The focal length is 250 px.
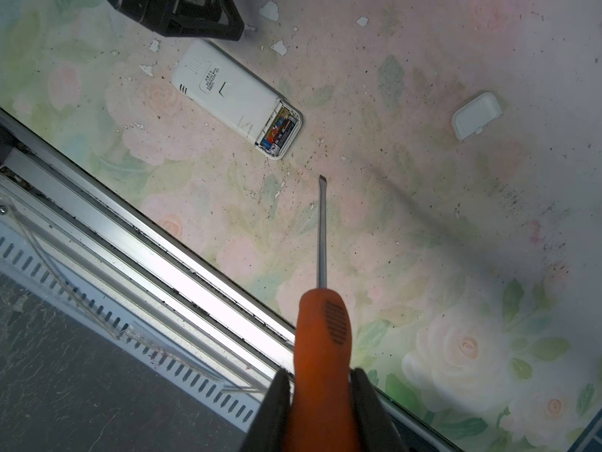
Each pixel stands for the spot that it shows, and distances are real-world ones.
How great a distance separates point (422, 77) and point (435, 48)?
0.032m

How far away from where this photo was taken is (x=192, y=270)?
12.10 inches

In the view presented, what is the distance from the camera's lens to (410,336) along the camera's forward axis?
0.999ft

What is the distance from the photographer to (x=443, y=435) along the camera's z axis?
0.313 metres

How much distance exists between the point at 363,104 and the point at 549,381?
1.351 ft

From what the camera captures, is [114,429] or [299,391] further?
[114,429]

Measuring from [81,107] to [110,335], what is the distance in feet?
0.770

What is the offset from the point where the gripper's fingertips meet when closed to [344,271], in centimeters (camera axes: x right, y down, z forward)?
(4.8, -0.3, 20.8)

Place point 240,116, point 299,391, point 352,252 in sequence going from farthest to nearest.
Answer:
point 352,252, point 240,116, point 299,391

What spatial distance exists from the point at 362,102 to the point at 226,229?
0.205 m

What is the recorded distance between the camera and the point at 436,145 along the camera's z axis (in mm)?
291

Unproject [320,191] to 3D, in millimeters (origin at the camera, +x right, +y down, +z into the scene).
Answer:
(23, -36, 292)

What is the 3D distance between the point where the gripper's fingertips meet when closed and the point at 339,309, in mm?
26

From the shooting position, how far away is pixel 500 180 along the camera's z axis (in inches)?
11.53

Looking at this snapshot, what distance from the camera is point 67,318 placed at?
30.1 centimetres

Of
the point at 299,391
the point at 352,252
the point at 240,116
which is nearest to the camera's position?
the point at 299,391

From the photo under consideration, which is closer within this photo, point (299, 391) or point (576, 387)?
point (299, 391)

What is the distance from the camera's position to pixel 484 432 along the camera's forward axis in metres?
0.313

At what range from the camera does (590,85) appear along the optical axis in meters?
0.286

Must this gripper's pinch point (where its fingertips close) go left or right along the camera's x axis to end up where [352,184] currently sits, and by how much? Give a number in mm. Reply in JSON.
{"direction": "right", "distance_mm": 56}

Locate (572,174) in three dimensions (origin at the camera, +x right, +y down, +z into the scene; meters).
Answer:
(0.332, -0.059, 0.292)

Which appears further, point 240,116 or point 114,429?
point 114,429

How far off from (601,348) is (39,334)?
695mm

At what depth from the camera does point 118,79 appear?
0.952ft

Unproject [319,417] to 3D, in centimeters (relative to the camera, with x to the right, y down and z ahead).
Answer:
(0.5, 5.0, 6.9)

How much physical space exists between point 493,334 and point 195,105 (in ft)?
1.442

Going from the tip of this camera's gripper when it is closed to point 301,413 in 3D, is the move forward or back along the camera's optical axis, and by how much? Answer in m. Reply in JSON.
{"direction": "back", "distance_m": 0.021}
